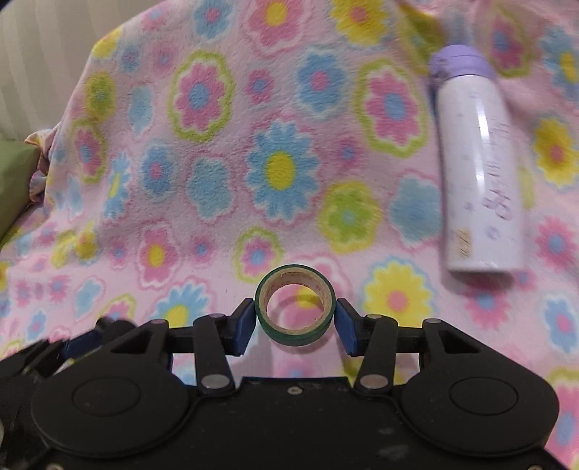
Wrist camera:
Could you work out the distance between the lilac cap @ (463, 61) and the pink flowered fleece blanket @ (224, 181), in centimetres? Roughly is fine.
About 23 cm, straight-line.
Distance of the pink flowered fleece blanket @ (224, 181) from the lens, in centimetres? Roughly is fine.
Looks like 22 cm.
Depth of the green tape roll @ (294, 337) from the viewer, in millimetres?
Estimated at 125 mm.
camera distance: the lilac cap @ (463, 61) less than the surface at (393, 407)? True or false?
False
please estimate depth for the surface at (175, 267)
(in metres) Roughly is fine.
I'd estimate 0.24 m.
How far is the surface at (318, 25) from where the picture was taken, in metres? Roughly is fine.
Roughly 0.16 m from the viewpoint.
